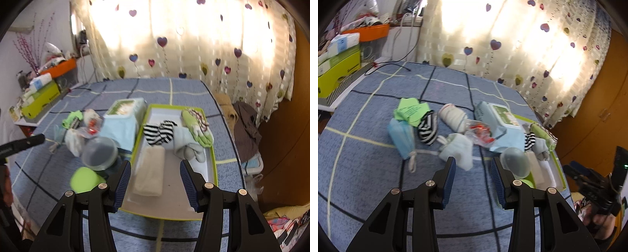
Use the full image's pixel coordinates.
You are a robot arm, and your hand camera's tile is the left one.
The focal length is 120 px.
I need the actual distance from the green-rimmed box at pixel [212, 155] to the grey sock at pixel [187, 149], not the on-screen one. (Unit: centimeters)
I get 5.2 cm.

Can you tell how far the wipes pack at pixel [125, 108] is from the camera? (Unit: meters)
About 0.266 m.

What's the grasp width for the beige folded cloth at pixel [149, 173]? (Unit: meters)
It's about 0.052 m across.

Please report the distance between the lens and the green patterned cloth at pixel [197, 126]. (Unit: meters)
It's roughly 0.214 m from the lens.

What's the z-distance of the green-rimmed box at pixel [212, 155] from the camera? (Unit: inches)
It's about 8.3 in away.

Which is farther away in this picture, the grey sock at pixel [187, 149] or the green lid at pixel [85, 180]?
The more distant is the grey sock.

